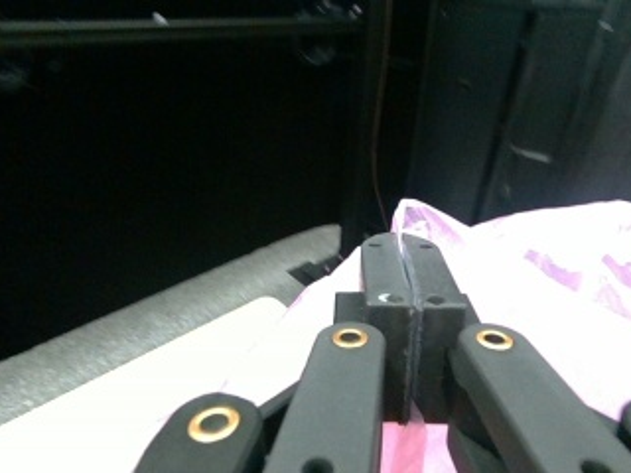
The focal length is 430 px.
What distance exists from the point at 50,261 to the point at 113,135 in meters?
0.379

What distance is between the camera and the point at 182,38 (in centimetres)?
101.3

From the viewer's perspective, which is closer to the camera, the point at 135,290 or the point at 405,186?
the point at 135,290

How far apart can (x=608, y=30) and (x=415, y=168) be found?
27.75 inches

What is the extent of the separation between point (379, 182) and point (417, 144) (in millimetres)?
216

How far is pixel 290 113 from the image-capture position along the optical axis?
140.1 centimetres

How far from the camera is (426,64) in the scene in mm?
1334

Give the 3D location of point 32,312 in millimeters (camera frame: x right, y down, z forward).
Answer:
(-764, 206, 1228)

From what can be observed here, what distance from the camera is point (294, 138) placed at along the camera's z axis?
146.4 centimetres

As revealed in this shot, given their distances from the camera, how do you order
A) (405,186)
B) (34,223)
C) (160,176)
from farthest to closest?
(405,186) > (160,176) > (34,223)

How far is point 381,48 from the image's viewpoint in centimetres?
134.1

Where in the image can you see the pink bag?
[626,296]

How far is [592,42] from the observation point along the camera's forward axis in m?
1.127

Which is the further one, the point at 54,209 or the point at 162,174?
the point at 162,174

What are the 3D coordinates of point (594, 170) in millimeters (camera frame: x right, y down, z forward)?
(935, -222, 1353)

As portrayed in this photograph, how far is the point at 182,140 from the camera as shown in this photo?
1222mm

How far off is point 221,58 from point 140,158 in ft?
1.124

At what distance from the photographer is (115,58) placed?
1009mm
